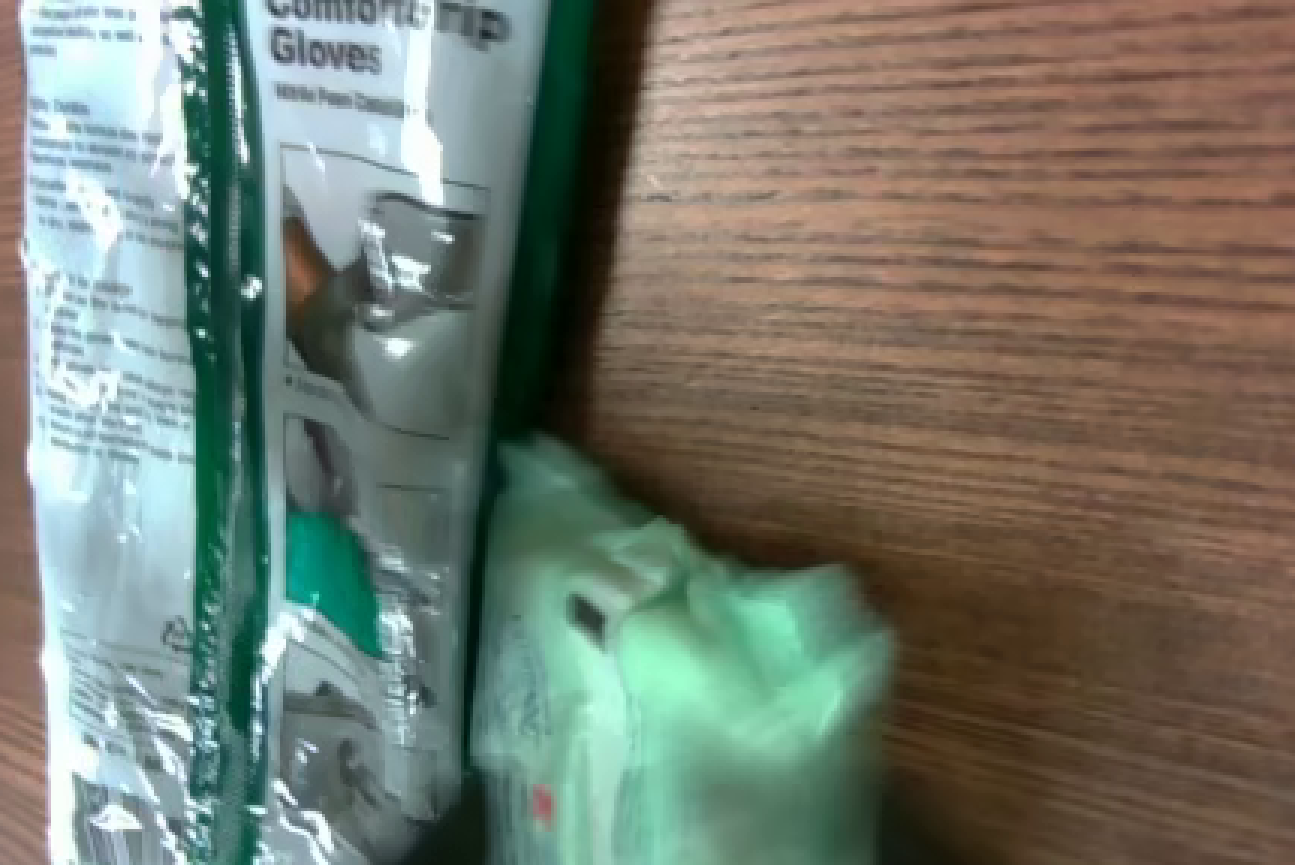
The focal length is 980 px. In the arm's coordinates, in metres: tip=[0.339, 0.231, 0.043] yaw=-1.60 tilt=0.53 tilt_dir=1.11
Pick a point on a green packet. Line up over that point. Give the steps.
Green packet: pixel (685, 670)
Going straight down, the gripper lands at: (786, 701)
Gap right in the image ~ -0.013 m
Gap up in the image ~ 0.002 m
Image right, in the arm's axes = (cos(yaw), sin(yaw)) = (cos(-1.60), sin(-1.60)) = (-0.029, -1.000)
Image up, in the arm's axes = (-sin(yaw), cos(yaw)) = (1.000, -0.029)
Move = gap right * image right + gap up * image up = -0.013 * (-0.029, -1.000) + 0.002 * (1.000, -0.029) = (0.002, 0.013) m
Goal = tip + move = (0.339, 0.231) + (0.002, 0.013) = (0.341, 0.244) m
Length of the move = sqrt(0.002**2 + 0.013**2) = 0.013 m
Already lined up (within 0.02 m)? 0.013 < 0.02, so yes
